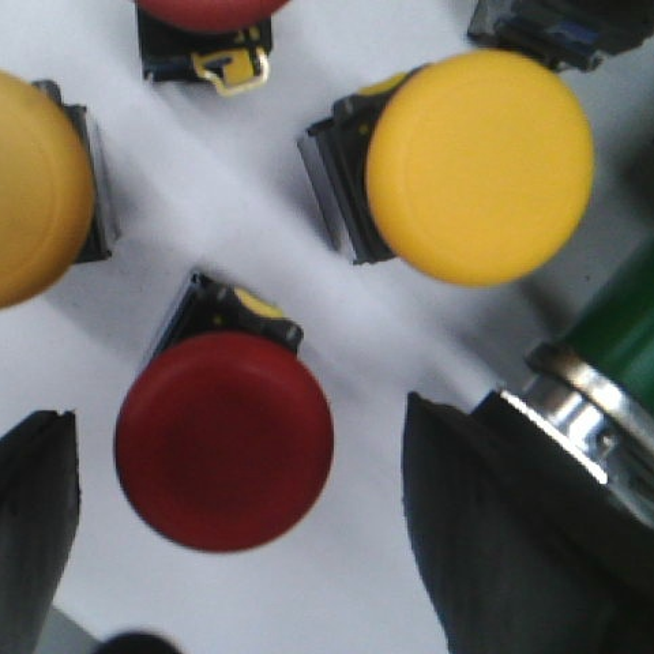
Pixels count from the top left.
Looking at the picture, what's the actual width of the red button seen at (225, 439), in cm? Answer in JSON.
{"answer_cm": 3.8}
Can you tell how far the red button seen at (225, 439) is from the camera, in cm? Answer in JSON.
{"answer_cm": 11.4}
